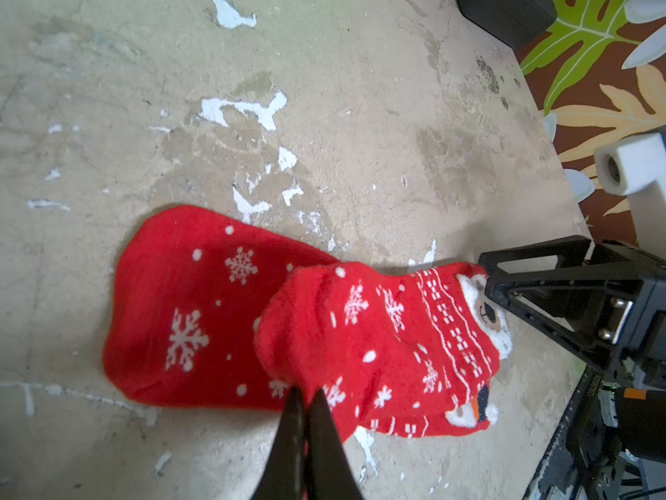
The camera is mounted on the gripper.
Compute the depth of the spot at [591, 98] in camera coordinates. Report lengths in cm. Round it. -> 52 cm.
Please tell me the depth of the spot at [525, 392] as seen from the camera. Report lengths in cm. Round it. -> 27 cm.
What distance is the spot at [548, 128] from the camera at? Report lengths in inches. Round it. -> 22 in.
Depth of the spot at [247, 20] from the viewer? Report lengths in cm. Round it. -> 18 cm.
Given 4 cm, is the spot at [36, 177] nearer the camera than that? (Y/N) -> N.
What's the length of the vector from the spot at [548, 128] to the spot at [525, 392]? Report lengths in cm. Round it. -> 51 cm.
